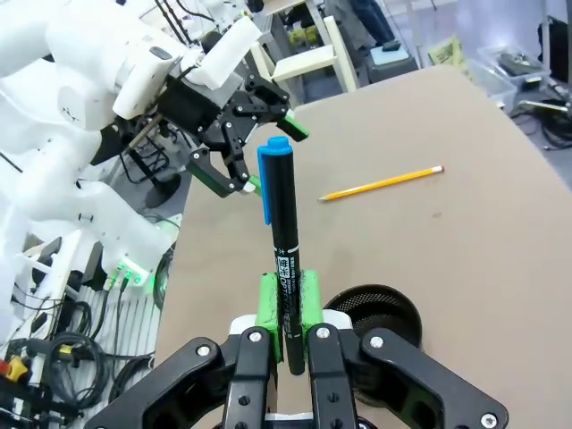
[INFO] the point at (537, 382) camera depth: 20.2 cm.
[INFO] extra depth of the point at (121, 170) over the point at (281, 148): 304.3 cm.
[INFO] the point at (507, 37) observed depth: 211.2 cm.
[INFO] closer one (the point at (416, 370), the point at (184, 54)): The point at (416, 370).
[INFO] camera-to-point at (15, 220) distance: 83.8 cm.
